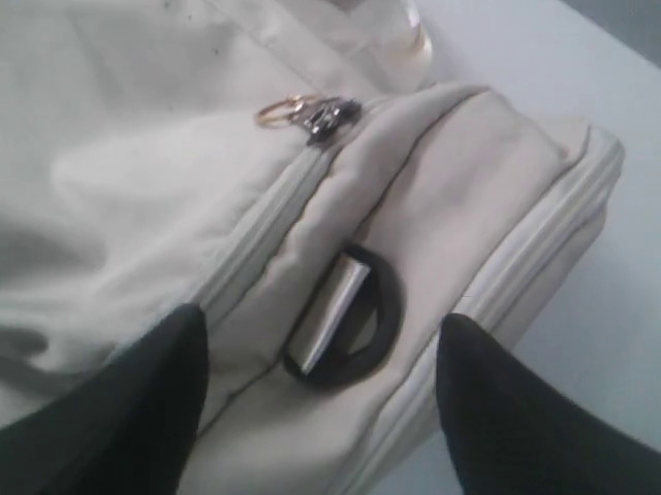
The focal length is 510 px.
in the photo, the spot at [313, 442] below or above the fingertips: Below.
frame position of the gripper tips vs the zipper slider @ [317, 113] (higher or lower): Lower.
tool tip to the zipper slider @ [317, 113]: 8.5 centimetres.
